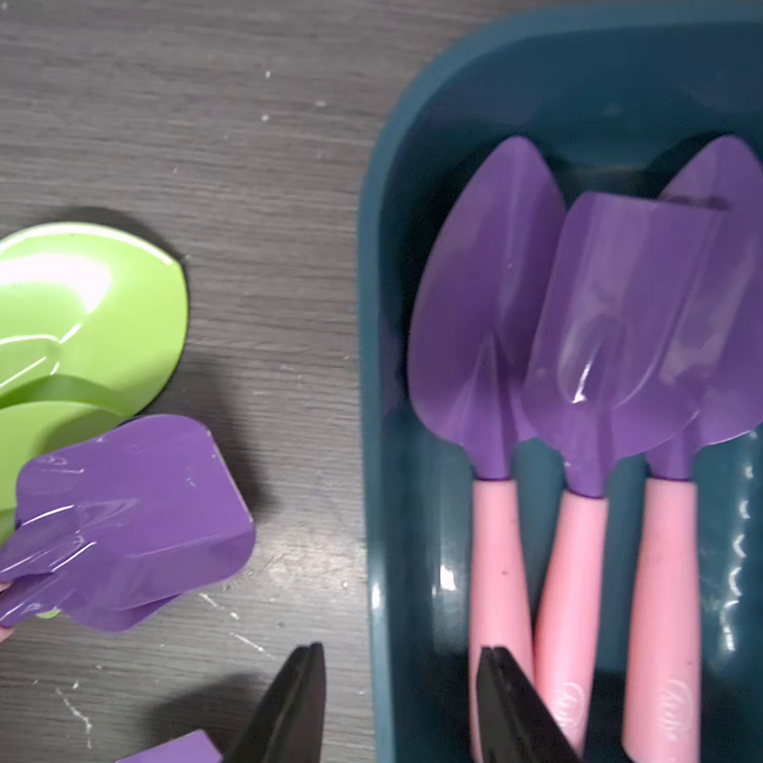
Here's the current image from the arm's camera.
[request] Suppose I mirror this picture across its vertical axis. Would the purple shovel at pixel x=738, y=324 then appear on the left or right? Format: JSON
[reply] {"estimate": "left"}
[request] If the purple blade at pixel x=481, y=296 were stacked directly on top of the purple shovel at pixel x=738, y=324, which way would the purple blade at pixel x=481, y=296 have to shift sideways in the image: left or right? Format: JSON
[reply] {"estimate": "right"}
